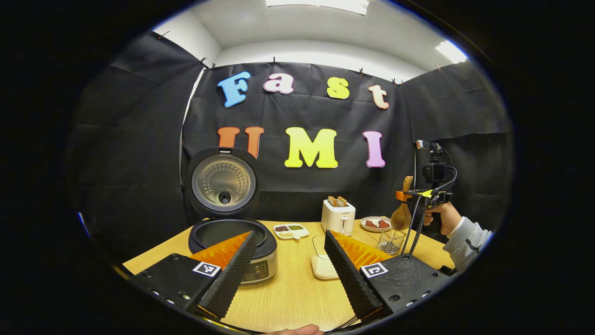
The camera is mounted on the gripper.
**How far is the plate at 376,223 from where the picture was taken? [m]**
0.673 meters

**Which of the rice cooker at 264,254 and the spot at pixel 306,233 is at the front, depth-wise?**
the rice cooker at 264,254

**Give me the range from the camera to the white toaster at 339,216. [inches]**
22.0 inches

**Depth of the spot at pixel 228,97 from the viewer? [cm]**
87.7 centimeters

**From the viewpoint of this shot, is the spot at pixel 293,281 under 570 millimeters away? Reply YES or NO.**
YES

